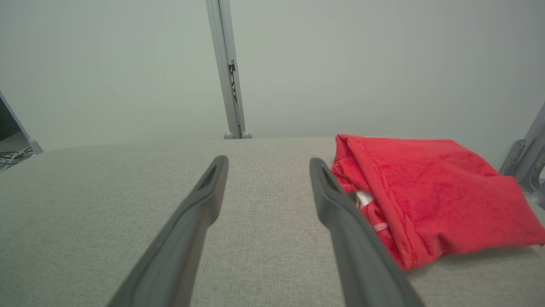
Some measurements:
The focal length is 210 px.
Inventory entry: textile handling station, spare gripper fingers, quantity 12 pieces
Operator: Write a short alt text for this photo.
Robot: Gripper facing folded red fabric on a table
Operator: please estimate depth for the garment at (425, 192)
[cm]
Robot: 22.1 cm
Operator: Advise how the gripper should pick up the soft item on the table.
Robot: Pinch a raised fold and lift gently
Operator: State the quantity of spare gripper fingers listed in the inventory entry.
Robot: The entry lists 12 pieces of spare gripper fingers.
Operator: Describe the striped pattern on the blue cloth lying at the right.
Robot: The cloth is plain red, not striped blue.
